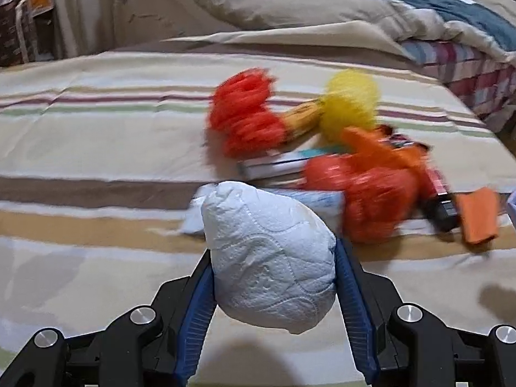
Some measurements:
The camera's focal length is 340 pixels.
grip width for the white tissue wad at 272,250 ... 4 cm
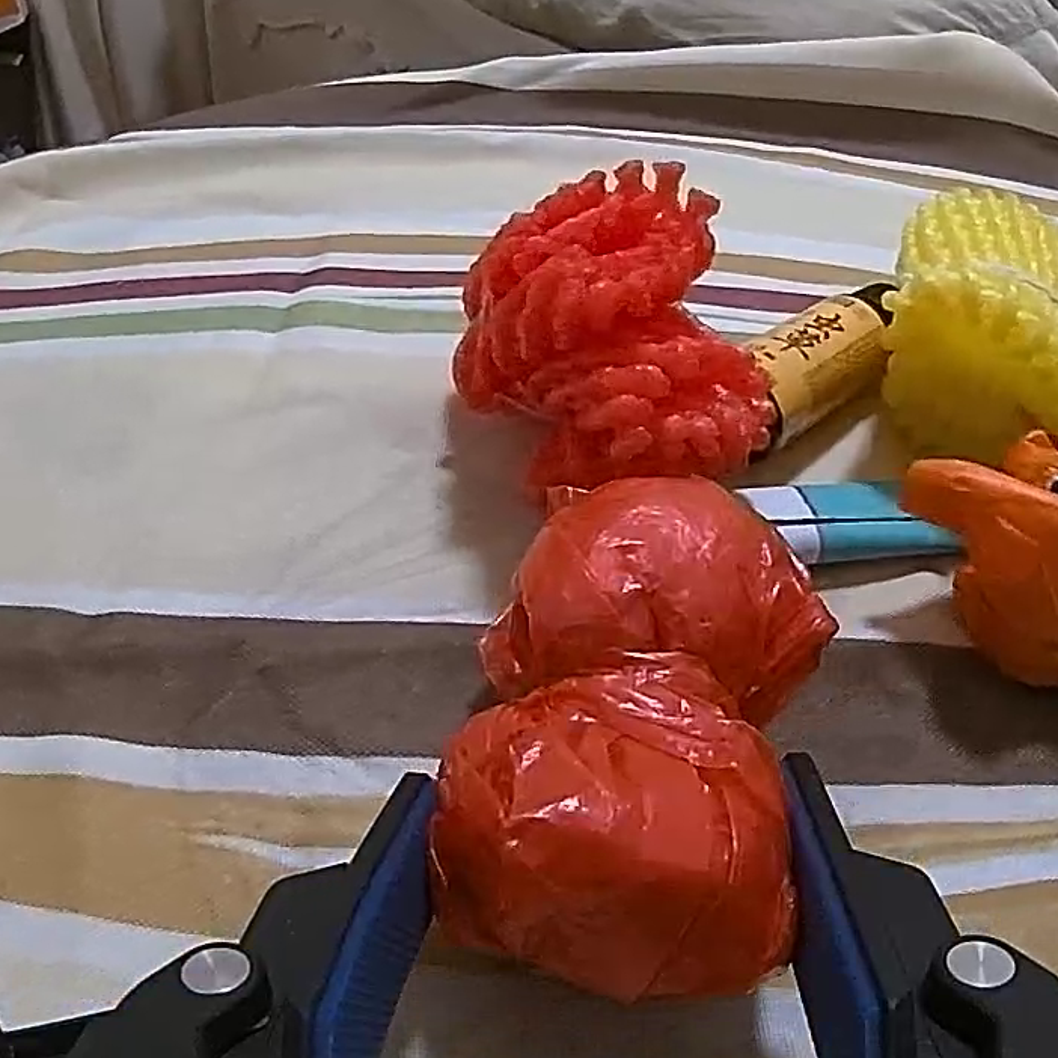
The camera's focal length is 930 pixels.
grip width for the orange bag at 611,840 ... 4 cm
